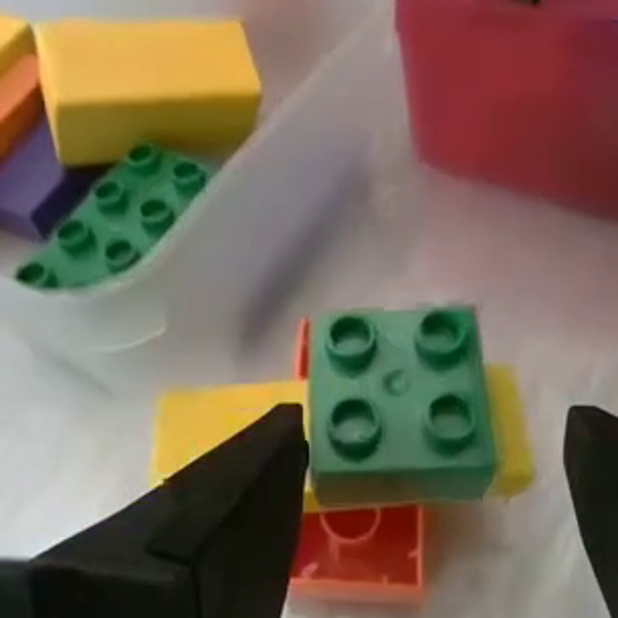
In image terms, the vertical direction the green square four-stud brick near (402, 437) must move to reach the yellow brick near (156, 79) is up.
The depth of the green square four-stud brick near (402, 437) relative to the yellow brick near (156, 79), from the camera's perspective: closer.
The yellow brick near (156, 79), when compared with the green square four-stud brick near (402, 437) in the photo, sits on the left.
